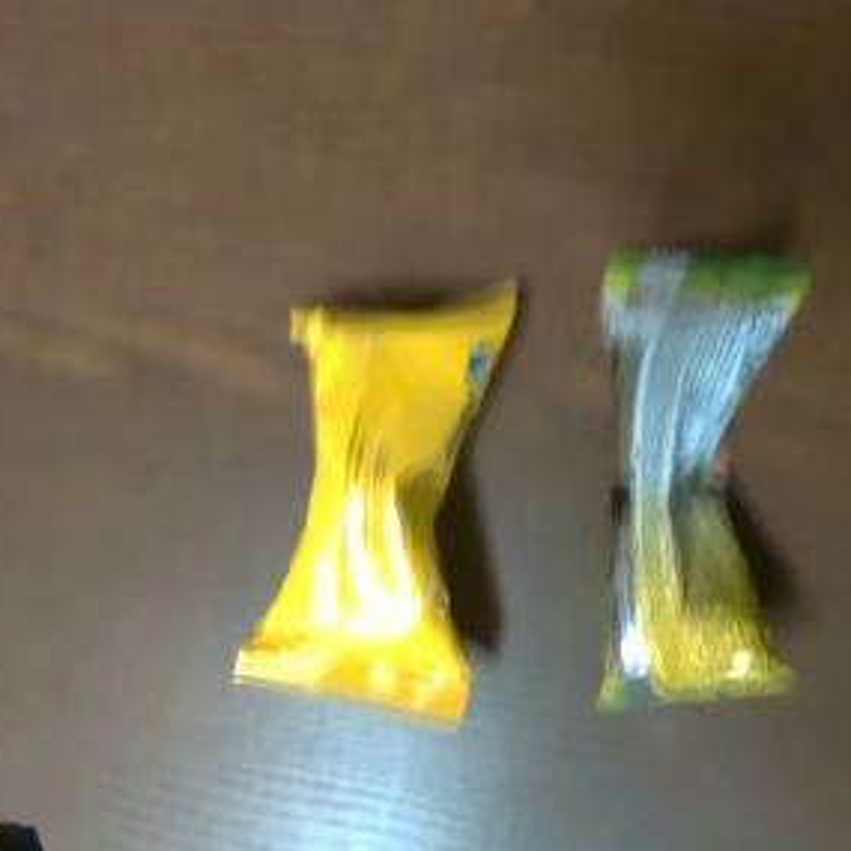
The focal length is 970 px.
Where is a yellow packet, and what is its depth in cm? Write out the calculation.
Position in the image: (350, 640)
Edge pixels: (349, 698), (412, 315)
Size in pixels = sqrt((412 - 349)**2 + (698 - 315)**2) = 388 px
True size ~ 10.4 cm
Distance from the camera = focal length * true size / size in pixels = 970 * 10.4 / 388 = 26.0 cm
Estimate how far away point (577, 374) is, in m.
0.277
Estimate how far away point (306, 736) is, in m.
0.300
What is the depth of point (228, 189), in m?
0.284
